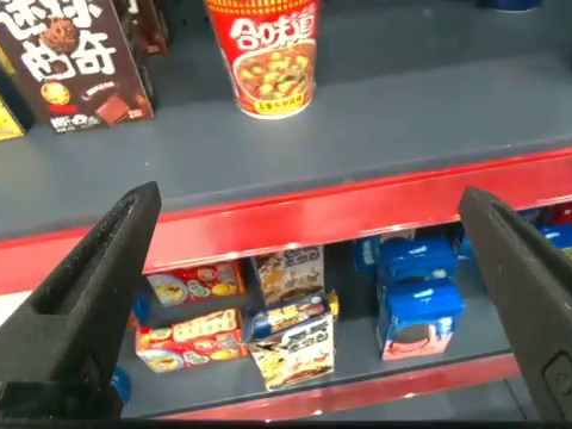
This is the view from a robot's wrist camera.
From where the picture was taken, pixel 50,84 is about 0.30 metres away.
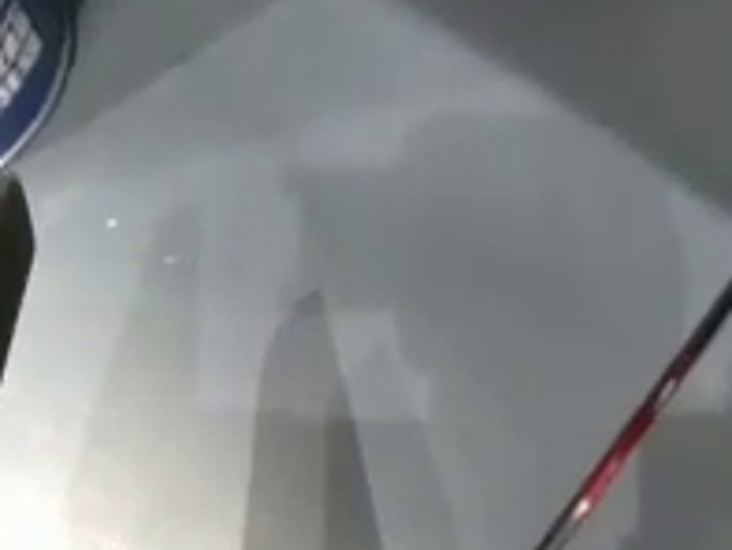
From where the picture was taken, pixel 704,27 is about 0.24 metres away.
